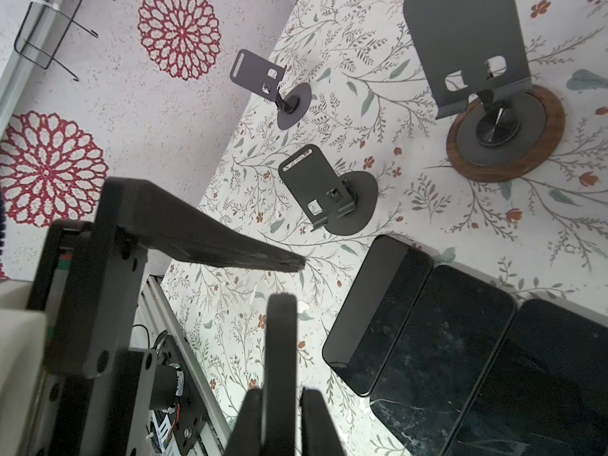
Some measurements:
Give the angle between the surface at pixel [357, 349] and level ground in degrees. 4°
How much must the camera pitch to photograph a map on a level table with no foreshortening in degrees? 47°
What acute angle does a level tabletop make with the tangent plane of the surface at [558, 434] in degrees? 2°
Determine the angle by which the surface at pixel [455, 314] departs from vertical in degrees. 87°
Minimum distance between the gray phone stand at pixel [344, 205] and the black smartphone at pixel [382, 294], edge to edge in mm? 36 mm
